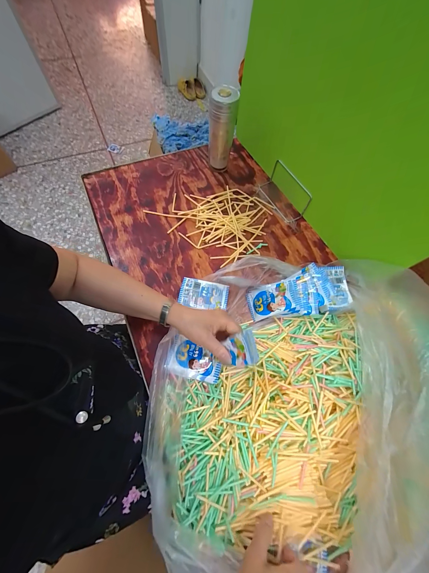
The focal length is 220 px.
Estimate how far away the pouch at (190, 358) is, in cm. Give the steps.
Edge pixels: (168, 350), (219, 376)
Actual span ≈ 11.3 cm
Span in the image = √((219 − 168)² + (376 − 350)²) = 57 px
Depth = focal length × actual span / span in the image = 220 × 11.3 / 57 = 43.6 cm
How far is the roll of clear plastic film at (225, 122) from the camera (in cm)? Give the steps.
Edge pixels: (225, 85), (215, 169)
Actual span ≈ 22.4 cm
Span in the image = √((225 − 215)² + (169 − 85)²) = 85 px
Depth = focal length × actual span / span in the image = 220 × 22.4 / 85 = 58.0 cm
